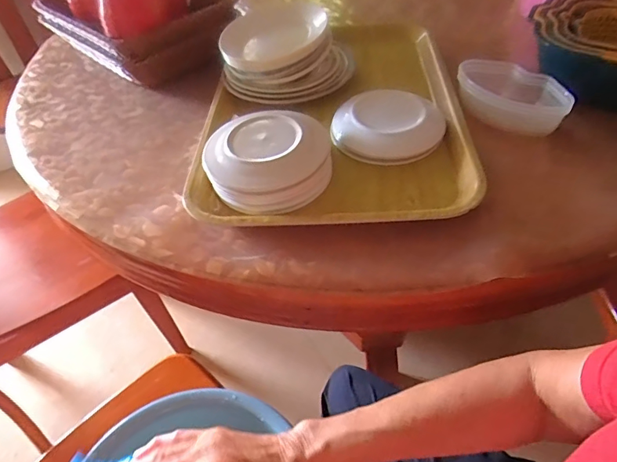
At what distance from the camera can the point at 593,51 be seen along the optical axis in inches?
22.16

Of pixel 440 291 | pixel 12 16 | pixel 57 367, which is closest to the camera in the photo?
pixel 440 291

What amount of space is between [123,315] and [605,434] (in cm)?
133.0

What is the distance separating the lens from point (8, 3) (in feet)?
5.245

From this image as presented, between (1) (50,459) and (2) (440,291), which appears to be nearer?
(2) (440,291)

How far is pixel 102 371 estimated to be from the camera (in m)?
1.253

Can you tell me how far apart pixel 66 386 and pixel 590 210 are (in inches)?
52.35

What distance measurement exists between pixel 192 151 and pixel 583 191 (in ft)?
1.670

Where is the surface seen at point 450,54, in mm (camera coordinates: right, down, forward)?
(256, -318, 783)

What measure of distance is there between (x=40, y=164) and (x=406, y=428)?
23.32 inches

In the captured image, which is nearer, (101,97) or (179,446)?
(179,446)

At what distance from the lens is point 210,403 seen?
1.959ft

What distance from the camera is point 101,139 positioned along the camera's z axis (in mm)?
654

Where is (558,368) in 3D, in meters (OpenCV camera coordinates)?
(0.201, 0.111, 0.350)

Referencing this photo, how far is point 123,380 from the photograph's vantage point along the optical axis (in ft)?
3.942

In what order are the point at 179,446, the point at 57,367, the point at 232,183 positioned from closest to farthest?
the point at 179,446 < the point at 232,183 < the point at 57,367

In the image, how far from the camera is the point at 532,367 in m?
0.370

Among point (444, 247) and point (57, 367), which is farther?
point (57, 367)

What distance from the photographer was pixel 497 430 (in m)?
0.366

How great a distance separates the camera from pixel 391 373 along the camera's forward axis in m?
1.179

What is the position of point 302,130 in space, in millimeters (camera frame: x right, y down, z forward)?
(-6, -119, 517)

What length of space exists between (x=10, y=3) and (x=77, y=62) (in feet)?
3.634

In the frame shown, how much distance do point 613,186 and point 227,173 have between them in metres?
0.480
